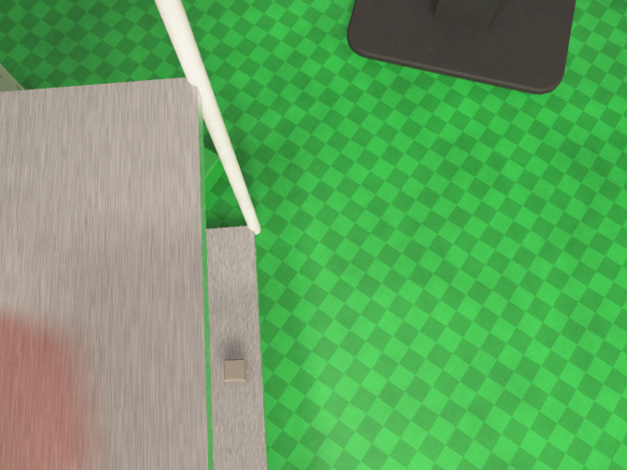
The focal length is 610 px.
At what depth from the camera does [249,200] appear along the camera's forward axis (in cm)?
49.1

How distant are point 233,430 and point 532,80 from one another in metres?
0.431

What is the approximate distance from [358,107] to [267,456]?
336 millimetres

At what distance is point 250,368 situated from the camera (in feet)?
1.718

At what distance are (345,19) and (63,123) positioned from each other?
40.0 cm

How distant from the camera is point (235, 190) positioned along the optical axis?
46.1cm

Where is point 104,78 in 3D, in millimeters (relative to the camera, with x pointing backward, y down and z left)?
(-621, -158, 211)

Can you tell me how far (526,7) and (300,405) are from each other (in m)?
0.452

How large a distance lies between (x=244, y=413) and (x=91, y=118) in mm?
296

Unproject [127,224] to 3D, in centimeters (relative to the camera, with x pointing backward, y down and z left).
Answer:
(-29.3, -0.5, 8.9)

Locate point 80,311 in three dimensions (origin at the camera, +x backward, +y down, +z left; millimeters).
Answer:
(-282, 35, 107)

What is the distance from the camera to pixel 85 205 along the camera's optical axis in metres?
0.296

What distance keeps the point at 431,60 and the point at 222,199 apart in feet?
0.815

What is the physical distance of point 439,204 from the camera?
1.889 ft

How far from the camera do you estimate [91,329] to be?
0.279m

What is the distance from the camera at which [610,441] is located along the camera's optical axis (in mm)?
513

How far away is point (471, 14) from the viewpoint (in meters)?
0.599

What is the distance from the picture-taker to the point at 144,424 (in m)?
0.267
